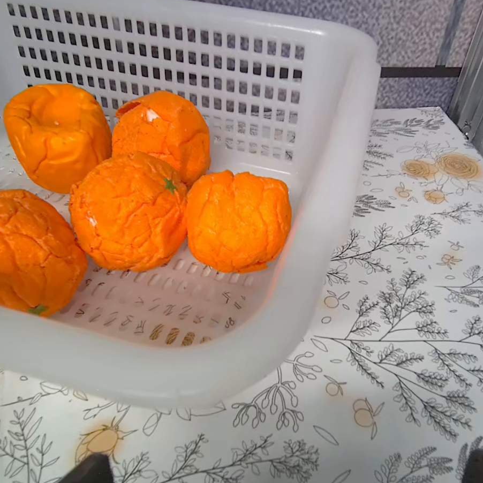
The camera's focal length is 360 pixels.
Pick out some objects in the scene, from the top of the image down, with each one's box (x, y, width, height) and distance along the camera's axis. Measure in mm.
1. wrinkled orange fruit: [3, 84, 108, 110]; 240 mm
2. wrinkled orange fruit: [112, 91, 98, 95]; 241 mm
3. wrinkled orange fruit: [69, 153, 118, 118]; 193 mm
4. wrinkled orange fruit: [186, 171, 106, 102]; 198 mm

